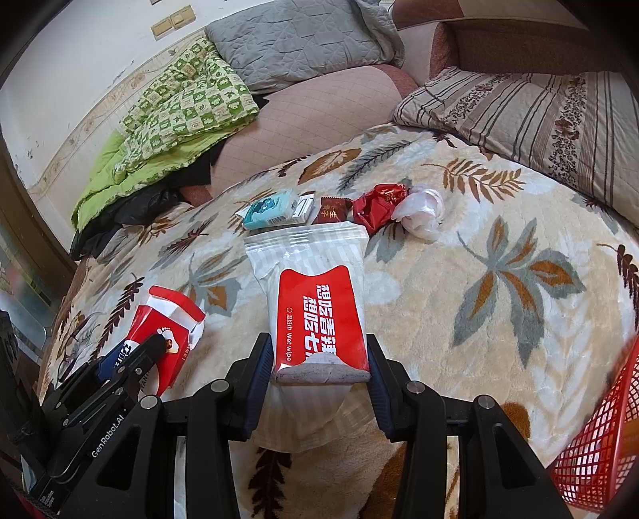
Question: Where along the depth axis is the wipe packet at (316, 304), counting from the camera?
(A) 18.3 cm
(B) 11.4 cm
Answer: B

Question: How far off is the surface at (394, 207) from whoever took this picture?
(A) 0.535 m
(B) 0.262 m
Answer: B

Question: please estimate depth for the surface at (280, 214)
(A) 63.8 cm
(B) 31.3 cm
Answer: B

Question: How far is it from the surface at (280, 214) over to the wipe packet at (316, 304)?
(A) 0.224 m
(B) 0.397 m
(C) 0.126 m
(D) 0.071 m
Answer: A

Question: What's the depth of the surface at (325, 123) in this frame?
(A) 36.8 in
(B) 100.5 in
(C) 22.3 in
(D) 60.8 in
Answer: C

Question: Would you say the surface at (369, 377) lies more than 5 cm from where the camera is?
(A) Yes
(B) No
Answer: A

